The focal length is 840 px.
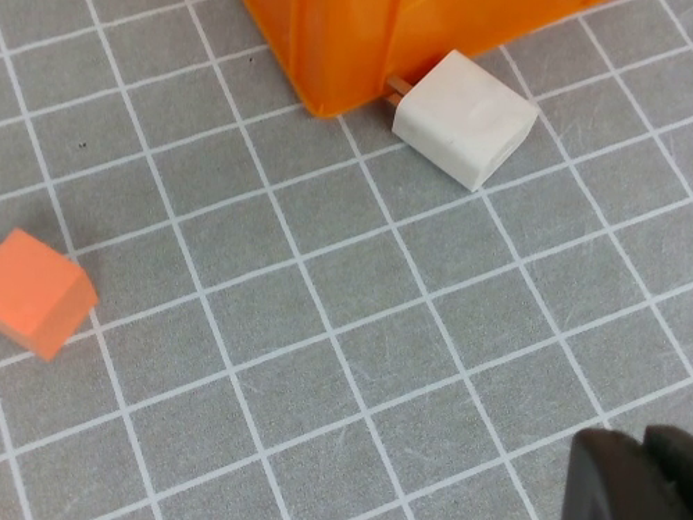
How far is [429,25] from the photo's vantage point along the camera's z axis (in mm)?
406

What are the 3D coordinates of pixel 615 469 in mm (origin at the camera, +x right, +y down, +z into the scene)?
(31, 24, 98)

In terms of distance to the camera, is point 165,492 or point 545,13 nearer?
point 165,492

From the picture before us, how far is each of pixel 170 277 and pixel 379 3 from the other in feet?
0.509

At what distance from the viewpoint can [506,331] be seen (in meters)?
0.400

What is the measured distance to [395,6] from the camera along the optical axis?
0.372m

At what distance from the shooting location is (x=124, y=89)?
43.1 centimetres

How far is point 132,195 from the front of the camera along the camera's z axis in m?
0.407

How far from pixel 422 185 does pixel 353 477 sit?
150mm

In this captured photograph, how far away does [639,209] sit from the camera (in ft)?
1.422

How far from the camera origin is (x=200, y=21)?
0.454m

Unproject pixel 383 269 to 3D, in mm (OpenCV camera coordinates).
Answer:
(18, 4, 403)

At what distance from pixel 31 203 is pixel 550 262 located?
0.254 m

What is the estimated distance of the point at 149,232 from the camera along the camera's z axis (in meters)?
0.399

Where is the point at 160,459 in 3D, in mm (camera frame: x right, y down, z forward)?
(-80, 86, 356)

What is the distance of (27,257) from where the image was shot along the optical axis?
348 mm

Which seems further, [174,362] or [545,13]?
[545,13]

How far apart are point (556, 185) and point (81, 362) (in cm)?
24.8

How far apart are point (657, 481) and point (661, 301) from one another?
338 millimetres
